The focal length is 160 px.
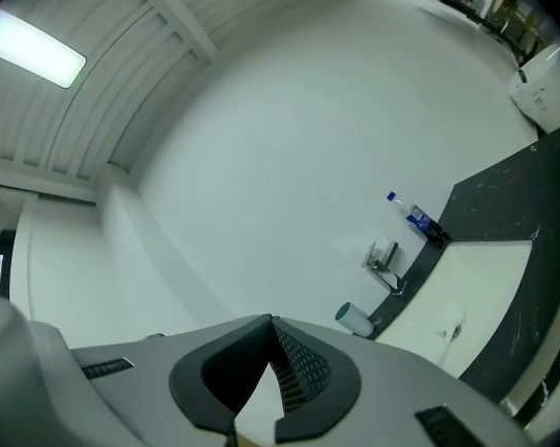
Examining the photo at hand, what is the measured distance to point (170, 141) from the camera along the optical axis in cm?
107.1

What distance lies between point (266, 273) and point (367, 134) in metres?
0.872

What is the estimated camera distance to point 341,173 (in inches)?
28.32

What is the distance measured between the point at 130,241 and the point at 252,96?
4.023 feet

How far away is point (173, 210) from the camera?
0.918 metres

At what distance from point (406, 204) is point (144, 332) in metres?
1.477

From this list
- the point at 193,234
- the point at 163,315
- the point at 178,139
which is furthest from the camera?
the point at 178,139

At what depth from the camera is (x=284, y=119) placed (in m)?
0.848

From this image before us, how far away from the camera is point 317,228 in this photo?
701 millimetres

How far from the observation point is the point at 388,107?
0.725 m

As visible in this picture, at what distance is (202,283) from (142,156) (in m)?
1.390

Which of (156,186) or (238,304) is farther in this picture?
(156,186)

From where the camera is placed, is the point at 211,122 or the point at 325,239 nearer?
the point at 325,239

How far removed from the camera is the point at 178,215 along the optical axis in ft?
2.957

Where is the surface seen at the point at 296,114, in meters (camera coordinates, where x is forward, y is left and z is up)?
(0.839, -0.099, 0.641)

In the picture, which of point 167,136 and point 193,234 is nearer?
point 193,234

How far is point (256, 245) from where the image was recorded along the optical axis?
748mm

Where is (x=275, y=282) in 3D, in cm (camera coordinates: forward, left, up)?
(69.8, 2.0, -27.2)

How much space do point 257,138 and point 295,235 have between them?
0.603 meters

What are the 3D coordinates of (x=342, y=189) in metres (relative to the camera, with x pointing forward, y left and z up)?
(0.706, -0.286, 0.159)

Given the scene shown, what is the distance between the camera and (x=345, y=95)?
800 millimetres

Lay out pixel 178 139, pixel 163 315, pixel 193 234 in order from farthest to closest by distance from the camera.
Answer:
pixel 178 139 > pixel 193 234 > pixel 163 315

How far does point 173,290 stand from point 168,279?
72 millimetres
